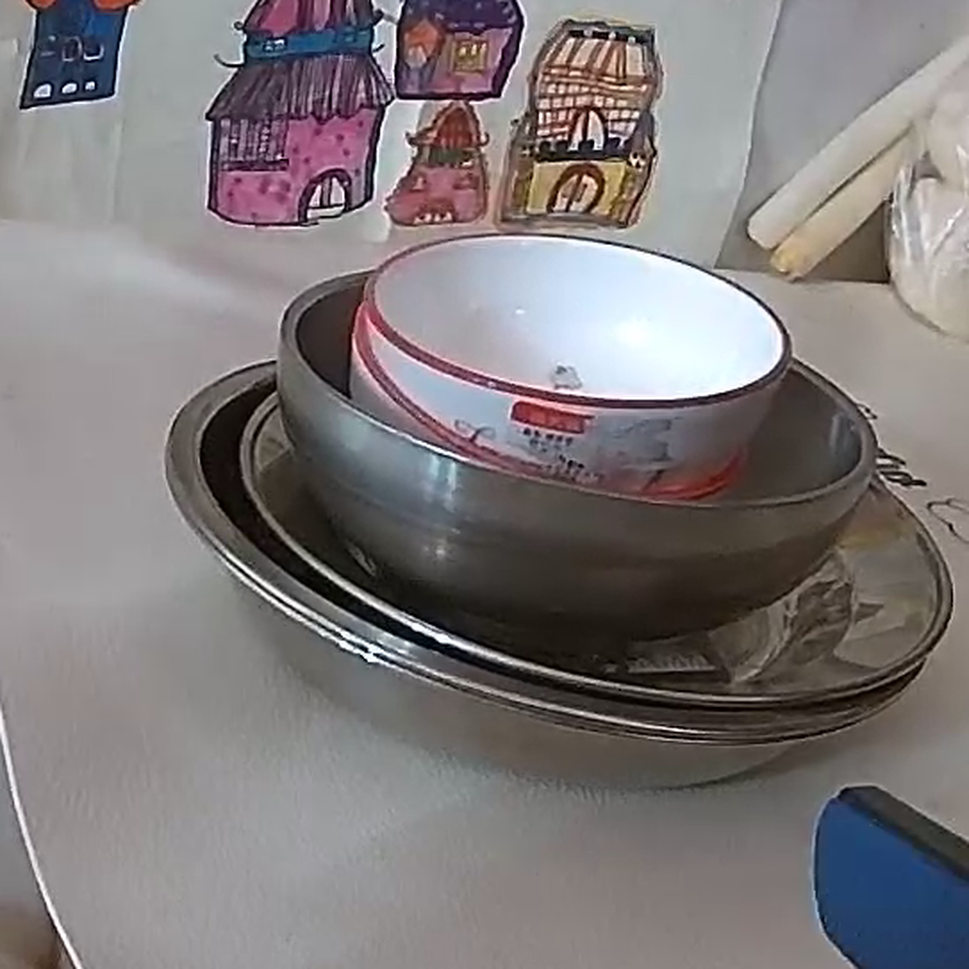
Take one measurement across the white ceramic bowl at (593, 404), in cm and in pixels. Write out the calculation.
Actual size: about 8.1 cm
Edge pixels: (361, 305), (768, 405)
Apparent size = sqrt((768 - 361)^2 + (405 - 305)^2) = 419 px
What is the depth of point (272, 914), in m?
0.194
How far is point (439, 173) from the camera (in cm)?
56.8
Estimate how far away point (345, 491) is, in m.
0.241
